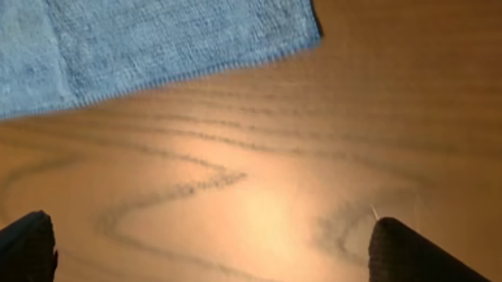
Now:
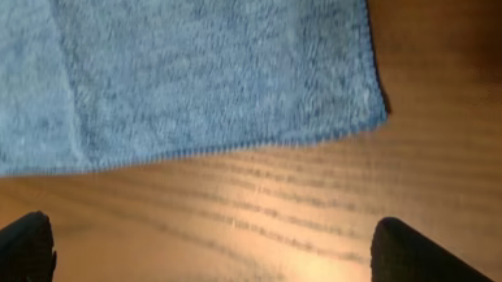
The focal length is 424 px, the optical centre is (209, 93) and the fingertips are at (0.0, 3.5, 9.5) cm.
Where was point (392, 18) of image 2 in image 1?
out of view
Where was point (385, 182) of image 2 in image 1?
[320, 90]
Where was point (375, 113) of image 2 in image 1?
[310, 34]
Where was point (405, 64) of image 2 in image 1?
out of view
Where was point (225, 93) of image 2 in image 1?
[192, 28]
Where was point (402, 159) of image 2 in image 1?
[332, 70]
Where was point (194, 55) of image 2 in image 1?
out of view
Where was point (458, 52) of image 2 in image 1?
out of view
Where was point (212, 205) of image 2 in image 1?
[185, 125]
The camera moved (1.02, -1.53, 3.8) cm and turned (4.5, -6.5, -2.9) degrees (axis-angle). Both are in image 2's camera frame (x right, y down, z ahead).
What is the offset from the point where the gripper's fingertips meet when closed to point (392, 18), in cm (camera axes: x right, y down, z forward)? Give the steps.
Match in image 1: out of view, so can't triangulate
Depth by eye ≈ 14.1 cm
Right of the camera = (x − centre x) × depth / focal length = (392 − 209) × 14.1 / 424 = 6.1 cm
Down from the camera = (y − centre y) × depth / focal length = (18 − 93) × 14.1 / 424 = -2.5 cm
Offset = (right, down, depth) − fingertips = (6.1, -2.5, 14.1) − (0.0, 3.5, 9.5) = (6.1, -6.0, 4.6) cm
Would the fingertips close on that exact spot? no
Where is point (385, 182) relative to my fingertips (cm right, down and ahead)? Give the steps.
Match in image 1: (320, 90)
Lens distortion: small
With the camera's turn undone = (320, 90) rotated by (-4.5, 6.5, 2.9) degrees = (373, 131)
Disparity in y = 131 − 182 = -51 px
Pixels from centre = 131 − 93 = 38 px
Depth = (focal length × move down − pixels from centre × move ahead) / disparity = (424 × (-1.53) − 38 × 3.8) / (-51) = (-648.72 − 144.4) / (-51) = -793.12 / (-51) = 15.6 cm
Right of the camera = (x − centre x) × depth / focal length = (385 − 209) × 15.6 / 424 = 6.5 cm
Down from the camera = (y − centre y) × depth / focal length = (182 − 93) × 15.6 / 424 = 3.3 cm
Offset = (right, down, depth) − fingertips = (6.5, 3.3, 15.6) − (0.0, 3.5, 9.5) = (6.5, -0.2, 6.1) cm
Would the fingertips close on that exact spot? no
